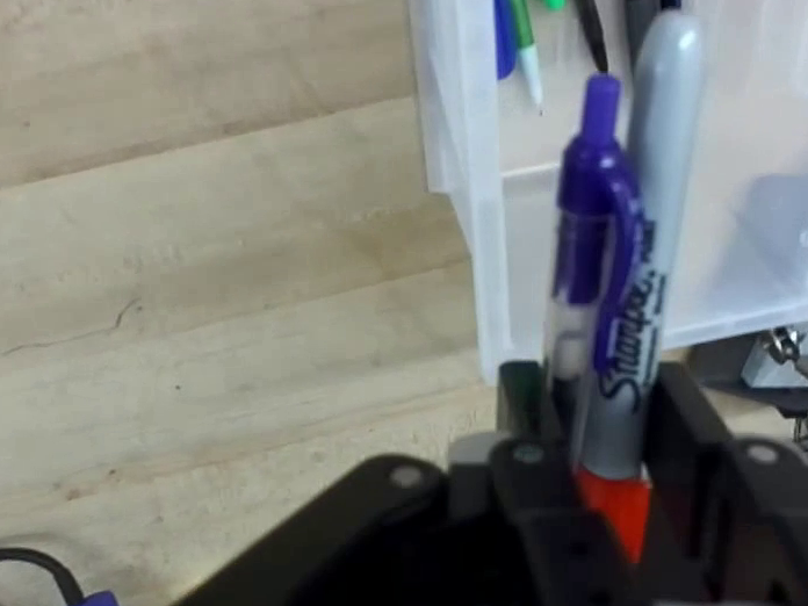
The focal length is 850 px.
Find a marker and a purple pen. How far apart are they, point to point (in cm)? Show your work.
Marker: at (668, 67), depth ≈ 13.2 cm
Purple pen: at (591, 259), depth ≈ 14.4 cm
Difference in the image plane ≈ 3.0 cm
Depth difference = 14.4 - 13.2 = 1.2 cm
Total distance = √(difference in the image plane² + depth difference²) = √(3.0² + 1.2²) = 3.2 cm
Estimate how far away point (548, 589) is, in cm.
9.1
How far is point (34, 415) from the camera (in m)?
0.43
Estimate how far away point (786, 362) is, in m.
0.50
